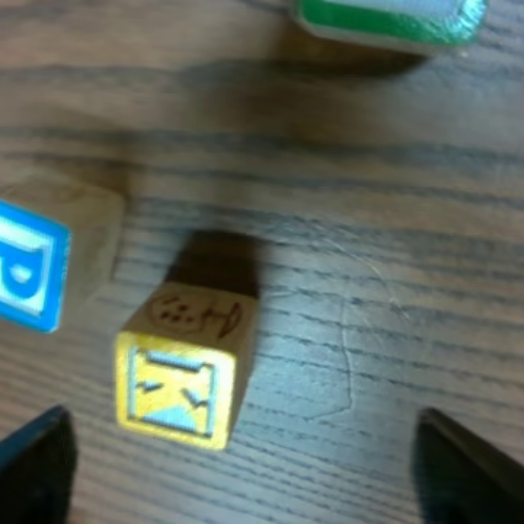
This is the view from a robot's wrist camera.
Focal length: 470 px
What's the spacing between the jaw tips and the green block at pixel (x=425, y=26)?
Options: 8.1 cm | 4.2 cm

8.1 cm

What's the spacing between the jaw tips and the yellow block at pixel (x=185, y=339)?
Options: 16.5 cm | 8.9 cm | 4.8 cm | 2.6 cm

2.6 cm

